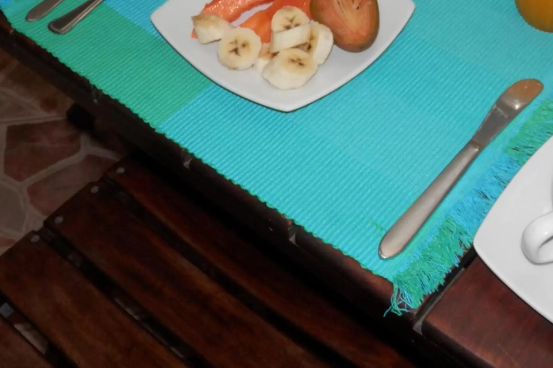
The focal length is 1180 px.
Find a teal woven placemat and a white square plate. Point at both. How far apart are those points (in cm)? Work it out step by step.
Teal woven placemat: at (365, 114), depth: about 85.4 cm
White square plate: at (250, 78), depth: about 85.9 cm
Difference in the image plane: about 8.8 cm
Depth difference = 85.9 - 85.4 = 0.5 cm
Total distance = sqrt(difference in the image plane^2 + depth difference^2) = sqrt(8.8^2 + 0.5^2) = 8.8 cm
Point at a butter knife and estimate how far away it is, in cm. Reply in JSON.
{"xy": [459, 165], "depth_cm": 80.8}
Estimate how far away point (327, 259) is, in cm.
77.6
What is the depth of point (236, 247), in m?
1.017
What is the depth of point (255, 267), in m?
1.000
